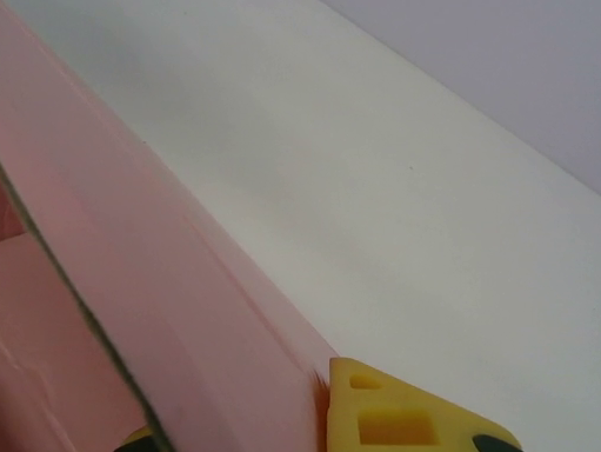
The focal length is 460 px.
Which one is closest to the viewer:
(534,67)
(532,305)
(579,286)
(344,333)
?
(344,333)

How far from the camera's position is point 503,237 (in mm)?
356

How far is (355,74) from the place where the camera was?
449mm

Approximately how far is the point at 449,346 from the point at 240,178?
0.154m

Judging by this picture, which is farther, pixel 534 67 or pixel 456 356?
pixel 534 67

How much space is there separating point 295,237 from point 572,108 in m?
0.394

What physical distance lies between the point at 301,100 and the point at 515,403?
0.260 m

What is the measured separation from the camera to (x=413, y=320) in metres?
0.255

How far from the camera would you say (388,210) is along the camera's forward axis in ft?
1.040

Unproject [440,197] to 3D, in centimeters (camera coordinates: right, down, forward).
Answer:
(11.0, -2.3, 35.8)

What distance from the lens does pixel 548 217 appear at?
16.26 inches

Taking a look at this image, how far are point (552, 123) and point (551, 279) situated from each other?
240 millimetres

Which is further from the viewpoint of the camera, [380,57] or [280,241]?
[380,57]

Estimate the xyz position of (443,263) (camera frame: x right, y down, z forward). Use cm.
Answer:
(9.5, 2.4, 30.1)

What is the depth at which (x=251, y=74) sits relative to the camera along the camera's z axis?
36.4cm

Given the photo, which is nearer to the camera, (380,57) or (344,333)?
(344,333)

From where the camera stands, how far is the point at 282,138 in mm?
324

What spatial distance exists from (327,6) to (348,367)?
0.555m

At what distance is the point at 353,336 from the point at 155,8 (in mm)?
310

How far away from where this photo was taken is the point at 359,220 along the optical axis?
295 millimetres

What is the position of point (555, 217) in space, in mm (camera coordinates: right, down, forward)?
(238, -8, 419)

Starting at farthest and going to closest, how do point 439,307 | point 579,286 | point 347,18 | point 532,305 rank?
point 347,18, point 579,286, point 532,305, point 439,307

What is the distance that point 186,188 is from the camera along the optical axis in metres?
0.253
